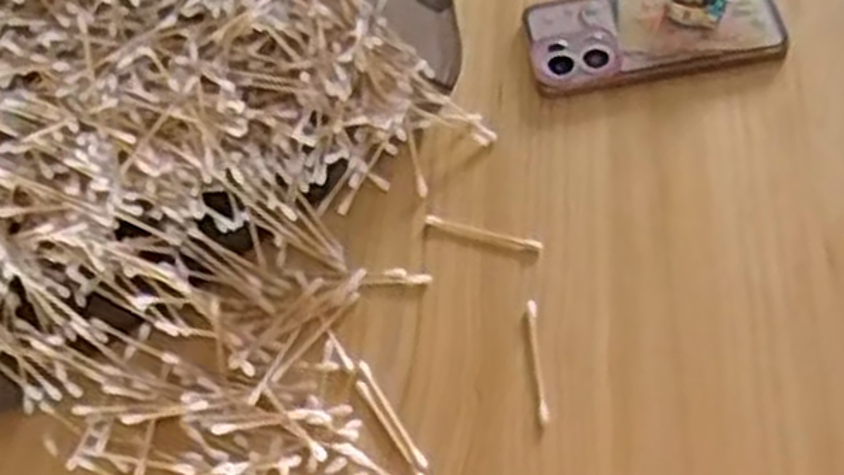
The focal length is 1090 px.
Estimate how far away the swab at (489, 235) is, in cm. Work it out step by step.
Edges: (423, 221), (542, 250)
Physical span ~ 7.2 cm
Span in the image = sqrt((542 - 423)**2 + (250 - 221)**2) = 122 px
Depth = focal length * physical span / span in the image = 1090 * 7.2 / 122 = 64.3 cm
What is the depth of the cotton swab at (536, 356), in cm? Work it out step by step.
Edges: (529, 299), (544, 430)
Physical span ~ 7.1 cm
Span in the image = sqrt((544 - 529)**2 + (430 - 299)**2) = 132 px
Depth = focal length * physical span / span in the image = 1090 * 7.1 / 132 = 58.6 cm
